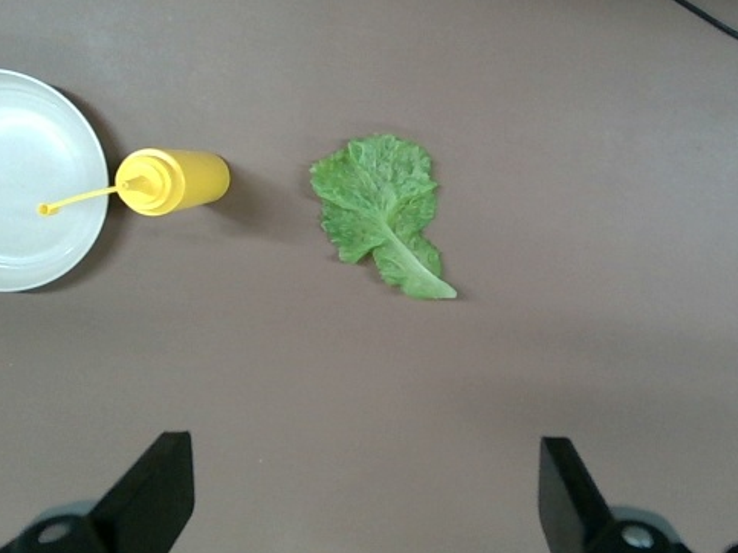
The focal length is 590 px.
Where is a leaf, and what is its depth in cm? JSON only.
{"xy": [373, 185], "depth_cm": 54.4}
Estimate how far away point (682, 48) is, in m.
0.56
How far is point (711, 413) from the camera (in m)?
0.60
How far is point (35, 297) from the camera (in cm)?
56.1
